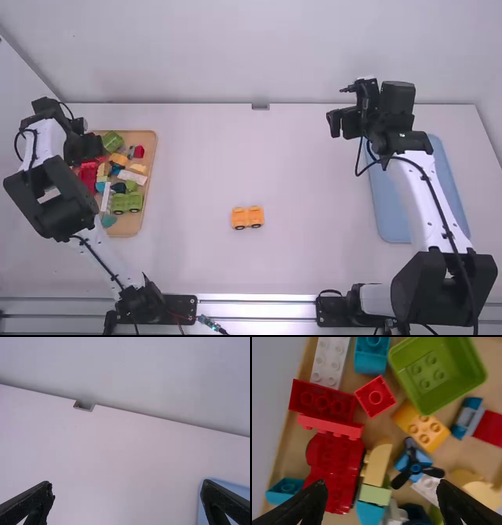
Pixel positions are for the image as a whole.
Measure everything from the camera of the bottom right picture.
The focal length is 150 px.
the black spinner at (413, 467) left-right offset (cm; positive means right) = 3.7
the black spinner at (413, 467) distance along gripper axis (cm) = 6.5
